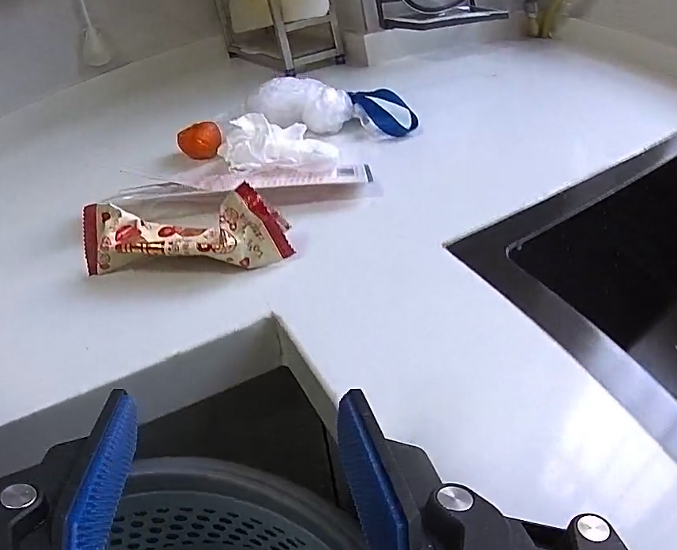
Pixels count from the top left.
Input: What distance is the surface at column 447, row 77 from the camera at? Tell me briefly.
Output: Depth: 480 millimeters.
Input: camera to the surface at column 174, row 140 distance pls
Tell me briefly.
Output: Close to 430 millimeters.
Input: Estimate the distance between the camera and the surface at column 441, row 540. Tell me briefly.
Output: 75 millimeters or so.
Input: Roughly how far is the surface at column 441, row 540 from the surface at column 174, row 140 in the actual scene? Tell me briefly.
Output: Just about 431 millimeters.
Input: what's the real distance the surface at column 423, row 405 to the surface at column 167, row 115
Tell me briefly.
Output: About 455 millimeters apart.
Input: Distance of the surface at column 451, row 402 from the lens? Tell me briefly.
Output: 176 millimeters, roughly.
Input: Work out how far the surface at column 167, row 115 is from the camera's viewpoint. Tell me briefly.
Output: Approximately 502 millimeters.
